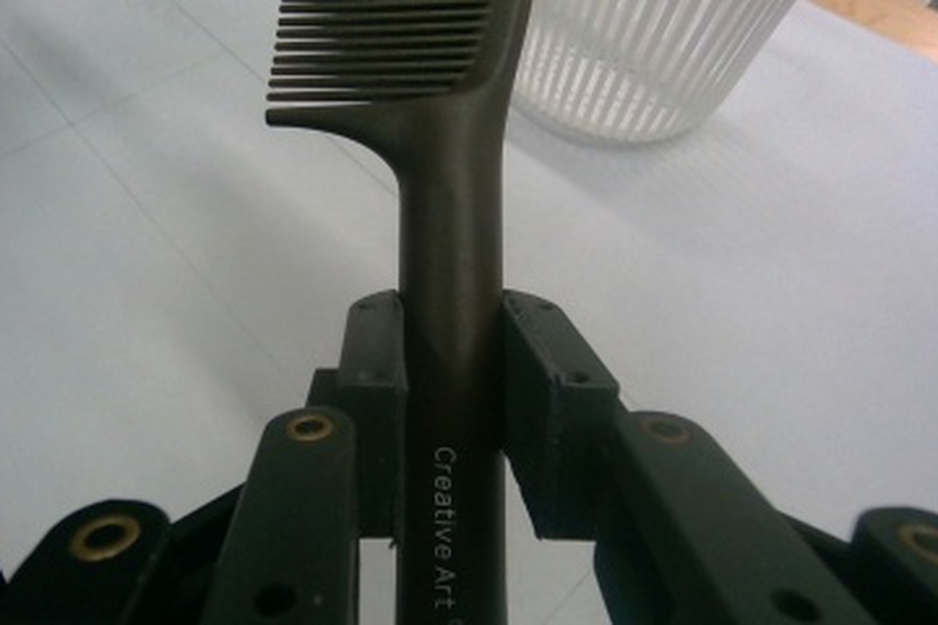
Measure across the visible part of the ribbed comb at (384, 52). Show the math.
Actual size ≈ 3.2 cm
Edge pixels: (277, 52), (475, 52)
Apparent size = 475 - 277 = 198 px
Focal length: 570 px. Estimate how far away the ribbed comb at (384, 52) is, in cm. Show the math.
Distance from the camera = focal length * actual size / apparent size = 570 * 3.2 / 198 = 9.2 cm
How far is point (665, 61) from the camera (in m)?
0.237
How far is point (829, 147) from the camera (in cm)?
28.6
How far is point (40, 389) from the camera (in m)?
0.212
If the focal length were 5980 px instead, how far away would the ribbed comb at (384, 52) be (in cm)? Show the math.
Distance from the camera = focal length * actual size / apparent size = 5980 * 3.2 / 198 = 96.6 cm
